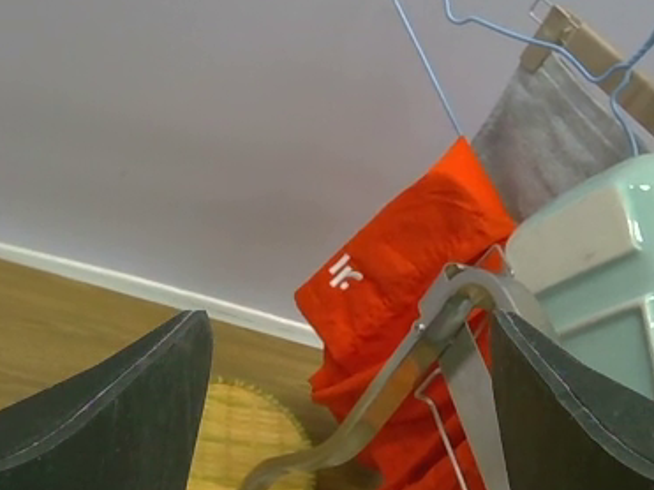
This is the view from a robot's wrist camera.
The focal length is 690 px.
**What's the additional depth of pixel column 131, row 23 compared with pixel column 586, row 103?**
127 millimetres

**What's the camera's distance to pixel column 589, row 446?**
79 millimetres

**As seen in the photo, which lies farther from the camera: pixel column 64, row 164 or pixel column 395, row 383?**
pixel column 64, row 164

